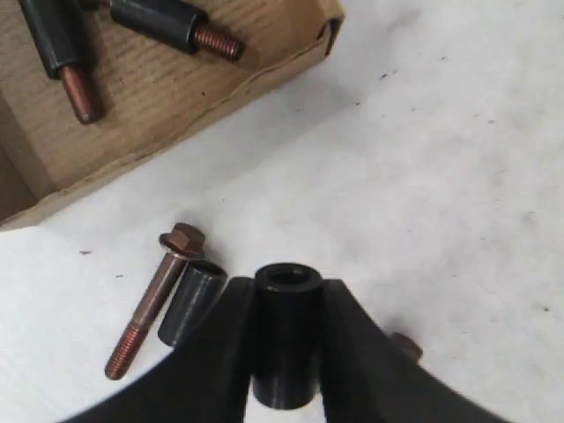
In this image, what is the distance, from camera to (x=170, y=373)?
7.1cm

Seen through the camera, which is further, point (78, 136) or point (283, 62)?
point (78, 136)

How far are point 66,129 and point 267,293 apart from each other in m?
0.133

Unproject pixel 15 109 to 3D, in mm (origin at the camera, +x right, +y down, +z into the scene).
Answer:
(-115, -36, 189)

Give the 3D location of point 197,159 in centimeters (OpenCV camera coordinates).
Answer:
(-3.7, -1.5, 18.7)

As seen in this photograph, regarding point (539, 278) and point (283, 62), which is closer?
point (283, 62)

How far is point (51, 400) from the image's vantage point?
199mm

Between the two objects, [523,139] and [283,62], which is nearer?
[283,62]

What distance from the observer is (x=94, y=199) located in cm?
19.1

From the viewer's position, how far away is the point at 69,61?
0.172m

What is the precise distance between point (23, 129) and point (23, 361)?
10.4cm

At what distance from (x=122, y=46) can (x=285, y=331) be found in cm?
14.1

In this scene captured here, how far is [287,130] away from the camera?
0.604 ft

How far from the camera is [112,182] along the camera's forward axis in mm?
190

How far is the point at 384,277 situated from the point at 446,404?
125 millimetres

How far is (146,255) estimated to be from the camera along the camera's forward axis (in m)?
0.192

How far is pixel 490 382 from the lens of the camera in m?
0.188
